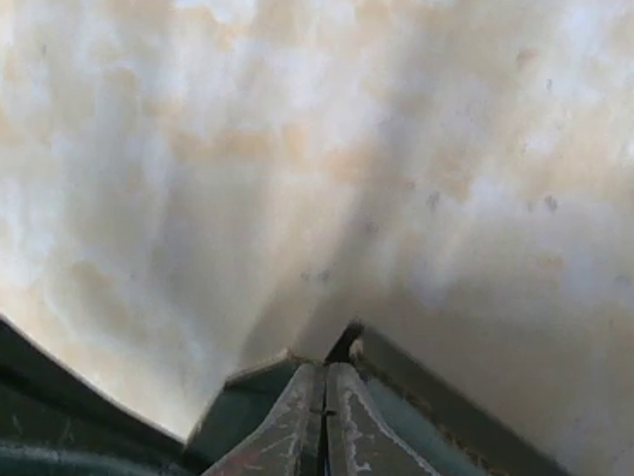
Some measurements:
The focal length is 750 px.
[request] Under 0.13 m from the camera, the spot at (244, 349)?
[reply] no
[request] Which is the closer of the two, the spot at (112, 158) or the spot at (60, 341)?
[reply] the spot at (112, 158)
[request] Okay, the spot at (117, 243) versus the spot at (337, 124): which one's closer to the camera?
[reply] the spot at (337, 124)
